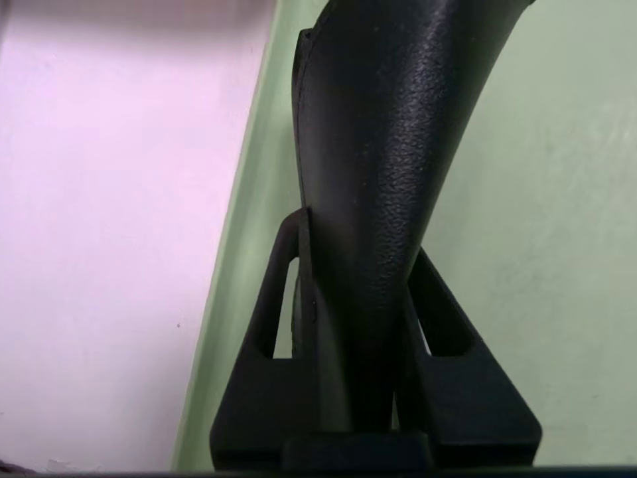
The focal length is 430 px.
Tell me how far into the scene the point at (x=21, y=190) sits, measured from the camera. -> 22.9 cm
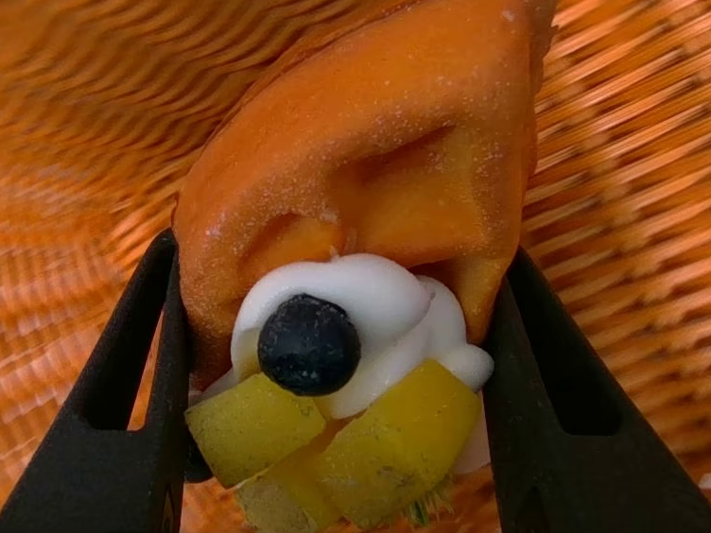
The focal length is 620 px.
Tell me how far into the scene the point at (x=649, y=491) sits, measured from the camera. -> 7.9 cm
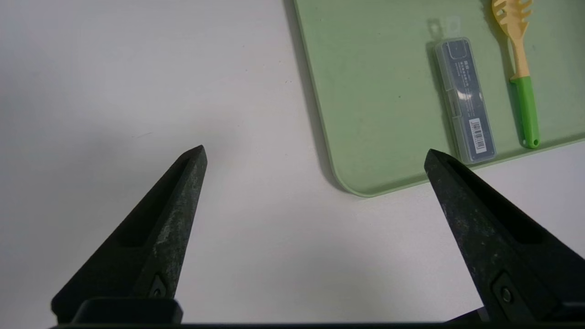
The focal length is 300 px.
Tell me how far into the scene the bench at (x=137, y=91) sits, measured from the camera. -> 23.8 cm
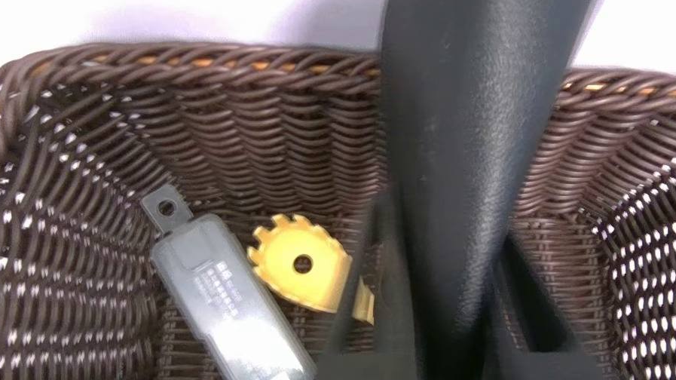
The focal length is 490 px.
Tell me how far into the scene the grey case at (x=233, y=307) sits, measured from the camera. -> 22.5 cm
